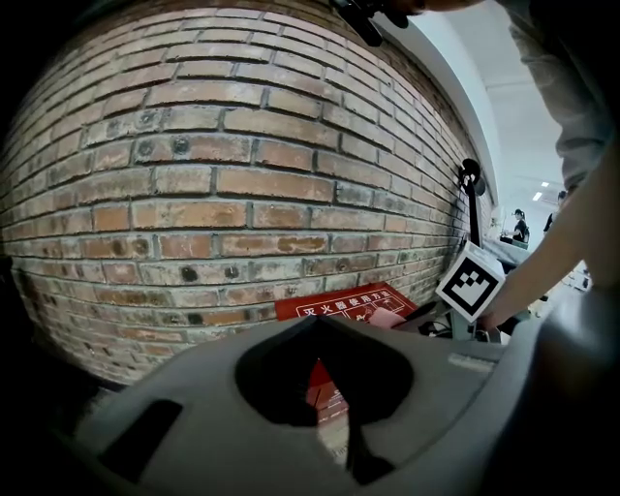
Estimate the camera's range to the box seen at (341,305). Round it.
32 cm.

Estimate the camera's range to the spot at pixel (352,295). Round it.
36 cm.

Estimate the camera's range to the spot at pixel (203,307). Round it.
27 cm.

